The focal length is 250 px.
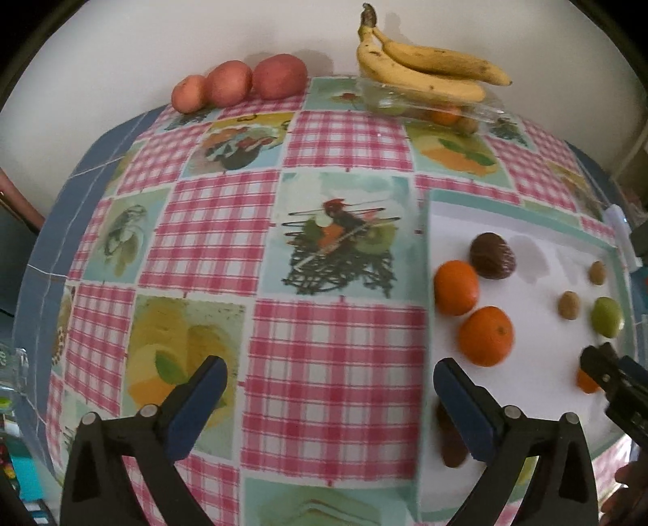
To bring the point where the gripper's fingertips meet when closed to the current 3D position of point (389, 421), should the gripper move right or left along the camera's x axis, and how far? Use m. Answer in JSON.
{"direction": "right", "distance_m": 0.040}

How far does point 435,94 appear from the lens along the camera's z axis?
7.27 inches

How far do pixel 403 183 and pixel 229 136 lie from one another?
204 millimetres

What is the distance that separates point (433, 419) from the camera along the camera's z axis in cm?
13.5

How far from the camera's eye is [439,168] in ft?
0.665

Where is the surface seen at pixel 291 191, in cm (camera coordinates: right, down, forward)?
(-3.1, -8.1, 20.2)

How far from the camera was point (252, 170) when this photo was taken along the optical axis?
0.697 feet

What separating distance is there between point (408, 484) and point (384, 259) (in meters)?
0.163

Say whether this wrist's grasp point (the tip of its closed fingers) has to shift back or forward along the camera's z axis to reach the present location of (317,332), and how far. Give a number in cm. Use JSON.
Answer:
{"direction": "forward", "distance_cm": 3.0}

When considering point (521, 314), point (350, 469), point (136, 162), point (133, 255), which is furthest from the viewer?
point (136, 162)

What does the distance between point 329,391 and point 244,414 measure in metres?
0.060

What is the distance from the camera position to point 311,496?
0.392ft

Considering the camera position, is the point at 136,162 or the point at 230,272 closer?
the point at 230,272

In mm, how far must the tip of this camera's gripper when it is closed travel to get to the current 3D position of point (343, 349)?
29

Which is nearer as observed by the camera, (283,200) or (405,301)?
(405,301)

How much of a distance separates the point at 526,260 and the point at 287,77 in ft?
1.137

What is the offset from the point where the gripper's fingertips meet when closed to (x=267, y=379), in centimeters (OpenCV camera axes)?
(-3.9, 2.7, 2.0)

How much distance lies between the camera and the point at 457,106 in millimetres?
196

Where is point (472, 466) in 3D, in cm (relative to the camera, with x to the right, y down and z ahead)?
(10.2, 12.9, 11.9)

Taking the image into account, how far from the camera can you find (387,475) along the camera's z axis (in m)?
0.124

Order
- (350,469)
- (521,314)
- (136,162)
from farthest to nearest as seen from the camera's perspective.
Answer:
1. (136,162)
2. (521,314)
3. (350,469)

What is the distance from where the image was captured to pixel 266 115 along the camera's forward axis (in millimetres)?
253

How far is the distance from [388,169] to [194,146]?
8.98 inches

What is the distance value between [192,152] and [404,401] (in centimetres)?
32.6

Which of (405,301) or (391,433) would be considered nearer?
(391,433)

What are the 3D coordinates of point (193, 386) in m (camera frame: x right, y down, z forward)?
(-0.048, 0.037, 0.075)

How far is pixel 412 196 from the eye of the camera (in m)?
0.195
